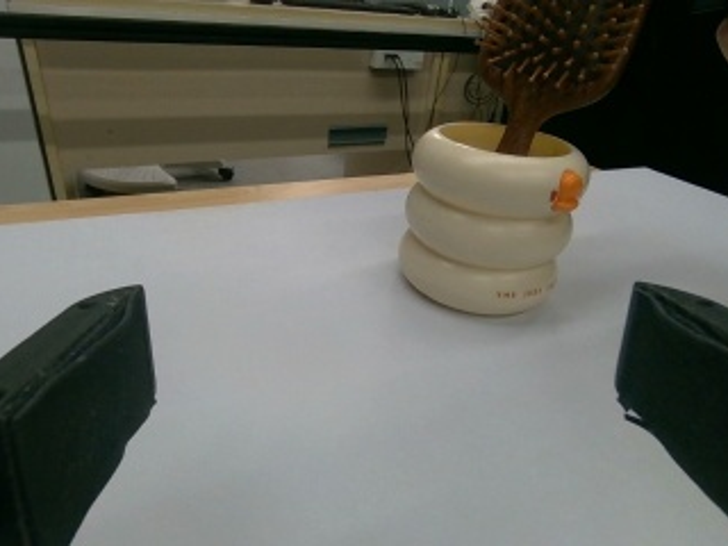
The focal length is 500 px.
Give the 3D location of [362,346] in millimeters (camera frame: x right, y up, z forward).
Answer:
(-1, -40, 271)

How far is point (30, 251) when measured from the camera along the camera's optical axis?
1.050 feet

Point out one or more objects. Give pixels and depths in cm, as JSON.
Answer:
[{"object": "small orange knob", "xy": [567, 192], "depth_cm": 26.6}]

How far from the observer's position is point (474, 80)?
1.69 metres

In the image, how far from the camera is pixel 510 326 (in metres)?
0.30

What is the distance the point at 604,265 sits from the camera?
1.282ft

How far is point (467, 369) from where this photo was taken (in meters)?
0.26

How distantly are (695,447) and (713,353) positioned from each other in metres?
0.02

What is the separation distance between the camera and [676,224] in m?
0.48

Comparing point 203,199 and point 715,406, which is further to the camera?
point 203,199

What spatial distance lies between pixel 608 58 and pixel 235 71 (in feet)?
4.11

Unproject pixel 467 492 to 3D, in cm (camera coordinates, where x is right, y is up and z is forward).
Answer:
(4.0, -8.6, 19.7)

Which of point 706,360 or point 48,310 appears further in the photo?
point 48,310

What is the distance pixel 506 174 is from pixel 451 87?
5.006 ft

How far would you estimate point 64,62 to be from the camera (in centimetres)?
114.3

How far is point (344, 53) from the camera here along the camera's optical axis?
1452mm

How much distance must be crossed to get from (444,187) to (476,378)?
0.11 meters

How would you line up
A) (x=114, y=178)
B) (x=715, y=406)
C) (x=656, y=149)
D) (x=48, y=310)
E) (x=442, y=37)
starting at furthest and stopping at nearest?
(x=114, y=178)
(x=442, y=37)
(x=656, y=149)
(x=48, y=310)
(x=715, y=406)
